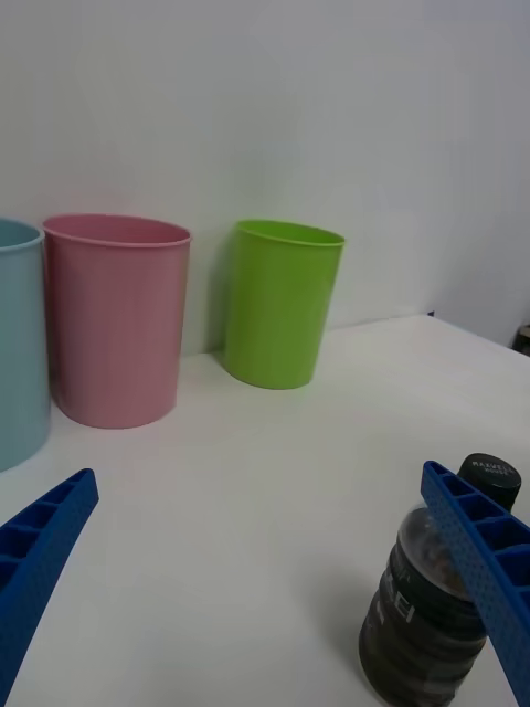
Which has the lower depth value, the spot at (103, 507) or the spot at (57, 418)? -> The spot at (103, 507), it seems.
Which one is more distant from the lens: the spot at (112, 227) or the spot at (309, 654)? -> That's the spot at (112, 227).
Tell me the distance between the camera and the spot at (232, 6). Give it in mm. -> It's roughly 525 millimeters from the lens.
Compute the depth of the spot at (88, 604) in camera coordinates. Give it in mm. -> About 324 millimeters from the camera.
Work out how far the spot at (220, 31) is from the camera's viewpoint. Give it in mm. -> It's about 531 millimeters away.
